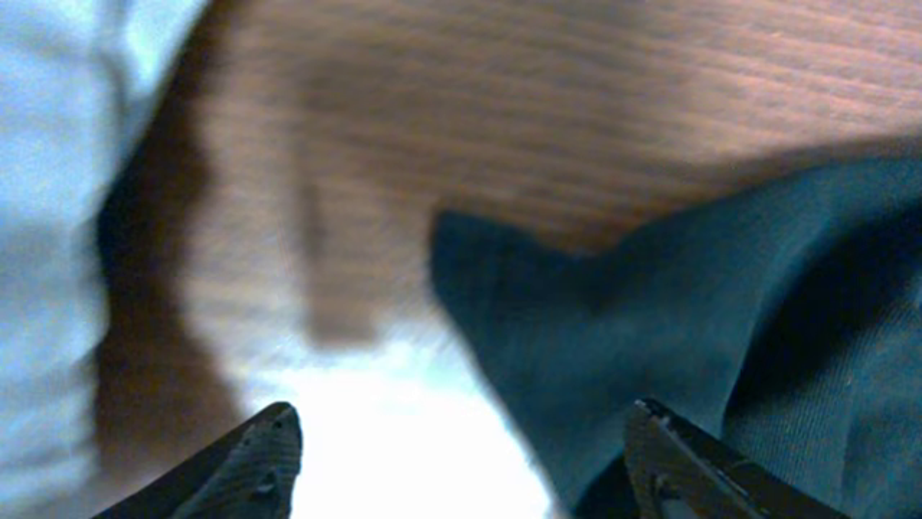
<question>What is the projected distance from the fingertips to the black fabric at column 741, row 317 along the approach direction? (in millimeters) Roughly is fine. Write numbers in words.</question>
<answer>Forty-six millimetres.</answer>
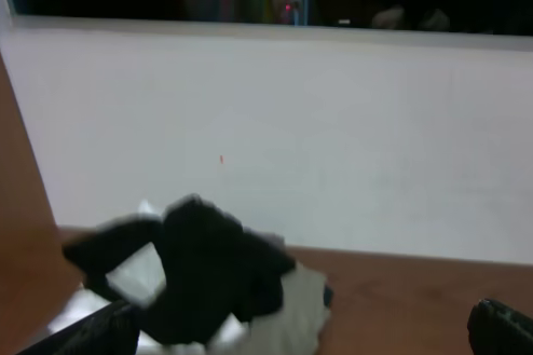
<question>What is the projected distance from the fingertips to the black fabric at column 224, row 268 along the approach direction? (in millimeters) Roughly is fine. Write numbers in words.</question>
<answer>Two hundred forty-four millimetres.</answer>
